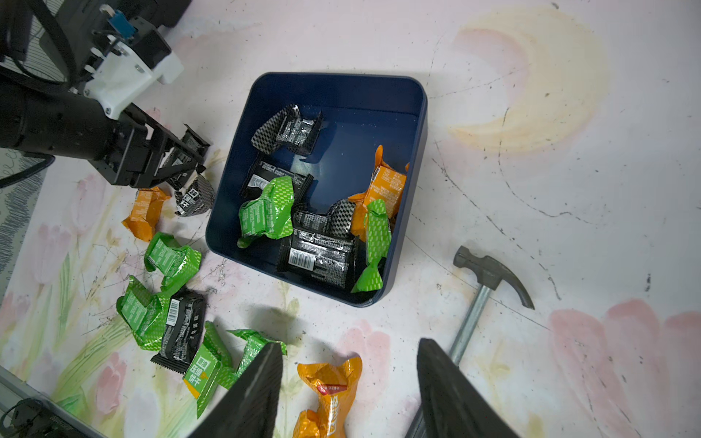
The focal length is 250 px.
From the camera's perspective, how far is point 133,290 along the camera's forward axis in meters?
0.316

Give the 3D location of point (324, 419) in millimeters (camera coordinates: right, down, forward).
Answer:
(-20, 167, 215)

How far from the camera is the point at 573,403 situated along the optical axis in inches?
7.24

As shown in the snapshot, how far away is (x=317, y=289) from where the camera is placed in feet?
0.686

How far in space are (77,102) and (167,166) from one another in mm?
91

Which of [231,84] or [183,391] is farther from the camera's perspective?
[231,84]

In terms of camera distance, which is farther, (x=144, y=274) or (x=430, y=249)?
(x=144, y=274)

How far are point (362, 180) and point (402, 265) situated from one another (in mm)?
94

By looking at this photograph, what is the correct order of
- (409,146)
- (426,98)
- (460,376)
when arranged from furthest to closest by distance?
(409,146), (426,98), (460,376)

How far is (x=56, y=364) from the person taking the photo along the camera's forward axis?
0.359 metres

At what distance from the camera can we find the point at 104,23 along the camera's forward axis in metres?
0.382

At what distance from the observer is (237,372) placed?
9.99 inches

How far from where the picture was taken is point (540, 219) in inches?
8.35

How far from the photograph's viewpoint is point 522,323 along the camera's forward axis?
20.2 cm

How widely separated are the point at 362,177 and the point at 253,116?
0.448 ft

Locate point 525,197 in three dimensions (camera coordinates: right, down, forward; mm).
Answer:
(159, -15, 219)

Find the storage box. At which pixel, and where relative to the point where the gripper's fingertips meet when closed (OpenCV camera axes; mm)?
(342, 91), offset (-6, -172, 164)

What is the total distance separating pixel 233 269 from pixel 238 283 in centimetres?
1.8
